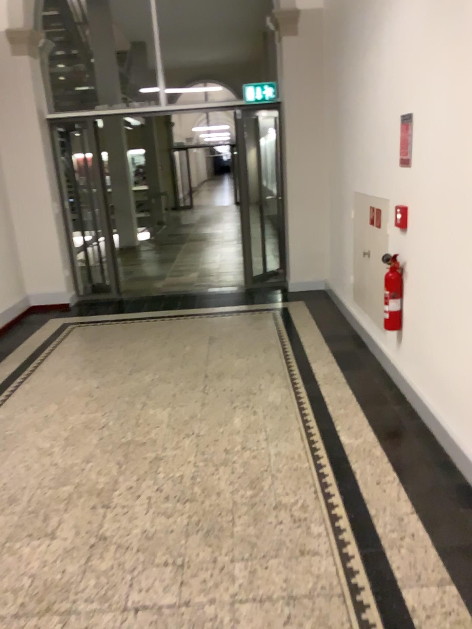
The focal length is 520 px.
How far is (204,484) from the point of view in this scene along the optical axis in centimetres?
260

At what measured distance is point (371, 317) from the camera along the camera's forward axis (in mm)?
3949

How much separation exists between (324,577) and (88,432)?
1750mm

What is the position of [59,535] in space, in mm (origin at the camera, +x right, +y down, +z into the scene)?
(-778, 1009, 2289)

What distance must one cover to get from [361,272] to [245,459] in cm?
213

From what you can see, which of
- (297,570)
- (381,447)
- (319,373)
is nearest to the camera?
(297,570)

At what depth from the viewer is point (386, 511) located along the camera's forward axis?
2.30m

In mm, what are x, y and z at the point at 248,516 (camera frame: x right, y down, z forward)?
(60, 943, 2342)

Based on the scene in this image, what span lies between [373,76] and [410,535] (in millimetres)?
2912

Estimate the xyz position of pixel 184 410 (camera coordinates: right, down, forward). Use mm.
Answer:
(-331, 672, 3385)

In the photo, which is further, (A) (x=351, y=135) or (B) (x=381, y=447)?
(A) (x=351, y=135)

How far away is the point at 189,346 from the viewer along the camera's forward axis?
4.57 metres

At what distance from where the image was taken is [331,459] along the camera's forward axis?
273cm

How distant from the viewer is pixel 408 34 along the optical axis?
112 inches

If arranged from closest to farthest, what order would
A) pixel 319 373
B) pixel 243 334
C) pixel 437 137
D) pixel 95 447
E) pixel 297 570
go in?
pixel 297 570 < pixel 437 137 < pixel 95 447 < pixel 319 373 < pixel 243 334

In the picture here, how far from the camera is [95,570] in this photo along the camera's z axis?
2078mm

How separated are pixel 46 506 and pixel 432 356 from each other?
2.14 meters

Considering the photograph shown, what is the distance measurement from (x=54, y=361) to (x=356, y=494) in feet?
9.59

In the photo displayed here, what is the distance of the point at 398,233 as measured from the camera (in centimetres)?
323

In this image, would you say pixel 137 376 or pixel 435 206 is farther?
pixel 137 376

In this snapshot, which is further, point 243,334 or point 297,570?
point 243,334

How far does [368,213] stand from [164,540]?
273 centimetres

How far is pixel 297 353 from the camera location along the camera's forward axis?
4.25 metres
